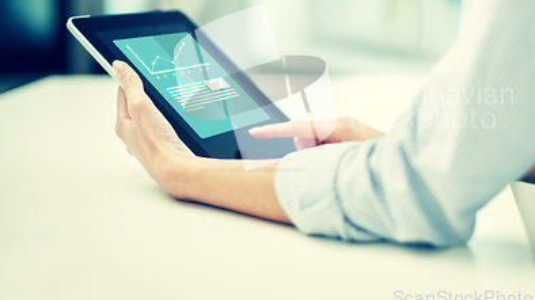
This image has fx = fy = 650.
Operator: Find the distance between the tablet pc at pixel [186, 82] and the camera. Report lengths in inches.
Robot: 27.2 inches
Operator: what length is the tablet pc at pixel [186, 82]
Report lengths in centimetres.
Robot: 27.0 centimetres
